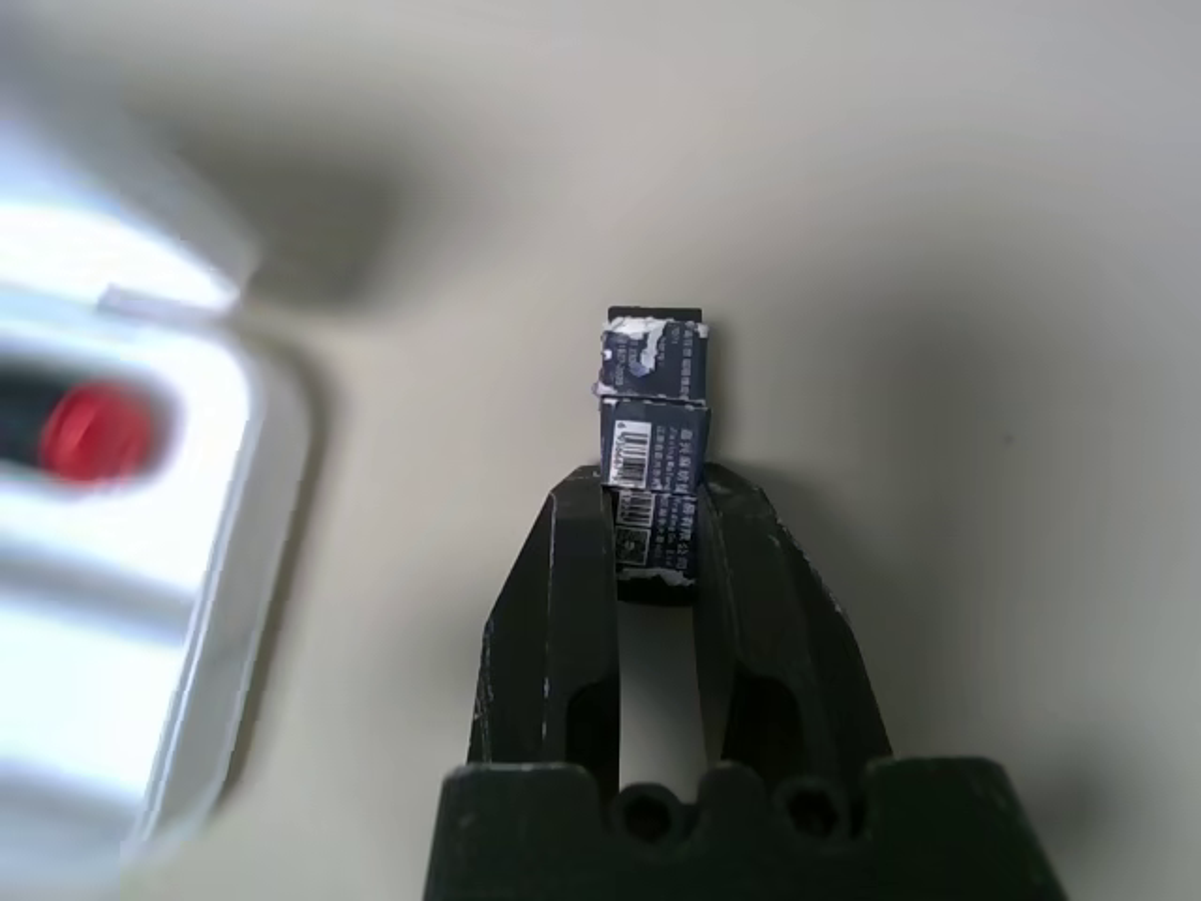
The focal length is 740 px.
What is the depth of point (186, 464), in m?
0.125
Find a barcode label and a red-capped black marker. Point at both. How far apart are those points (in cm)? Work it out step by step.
Barcode label: pixel (631, 436), depth ≈ 11.3 cm
Red-capped black marker: pixel (85, 430), depth ≈ 11.6 cm
Gap across the image ≈ 8.6 cm
Depth gap = 11.6 - 11.3 = 0.3 cm
Total distance = sqrt(gap across the image^2 + depth gap^2) = sqrt(8.6^2 + 0.3^2) = 8.6 cm
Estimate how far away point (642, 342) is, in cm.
11.3
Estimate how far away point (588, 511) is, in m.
0.103
